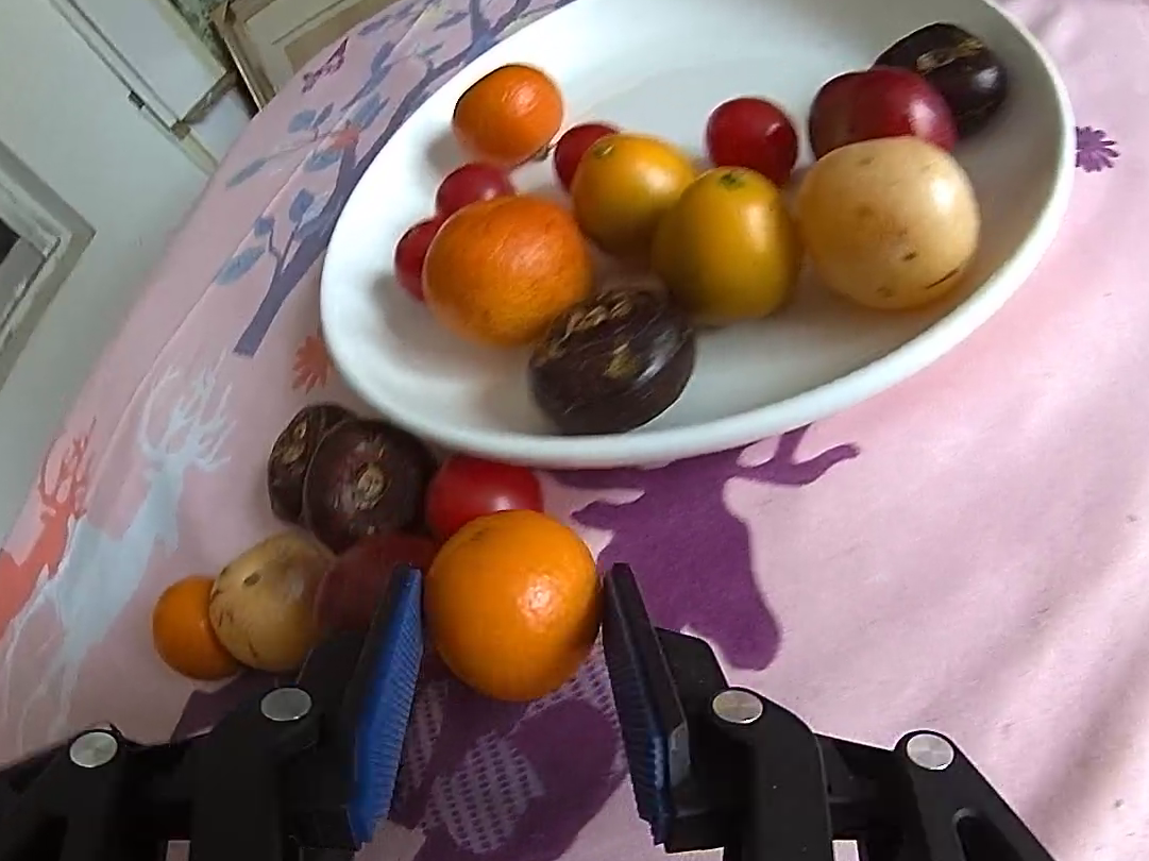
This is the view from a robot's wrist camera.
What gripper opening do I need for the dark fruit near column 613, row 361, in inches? 1.5 inches
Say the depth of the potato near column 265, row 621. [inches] 6.3 inches
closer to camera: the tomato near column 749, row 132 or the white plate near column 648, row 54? the tomato
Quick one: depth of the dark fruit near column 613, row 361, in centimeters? 13.8 centimeters
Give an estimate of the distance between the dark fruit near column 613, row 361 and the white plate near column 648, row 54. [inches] 7.5 inches
